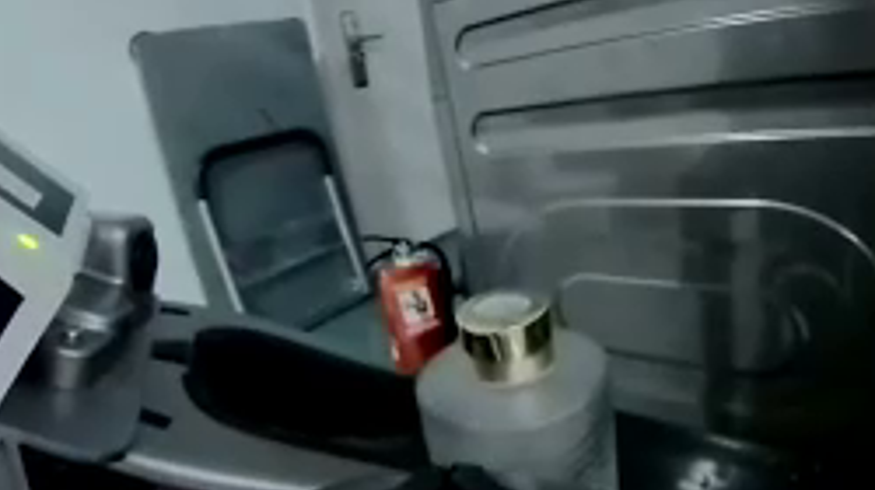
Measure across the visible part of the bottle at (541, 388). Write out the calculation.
Physical size ~ 5.7 cm
Opposite edges: (423, 368), (606, 400)
Apparent size = sqrt((606 - 423)**2 + (400 - 368)**2) = 186 px
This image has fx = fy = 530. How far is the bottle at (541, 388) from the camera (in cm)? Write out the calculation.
Distance from the camera = focal length * physical size / apparent size = 530 * 5.7 / 186 = 16.2 cm
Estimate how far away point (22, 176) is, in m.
0.11
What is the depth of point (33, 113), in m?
1.32
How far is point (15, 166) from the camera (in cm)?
11.4
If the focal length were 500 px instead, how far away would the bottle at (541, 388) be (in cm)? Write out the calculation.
Distance from the camera = focal length * physical size / apparent size = 500 * 5.7 / 186 = 15.3 cm
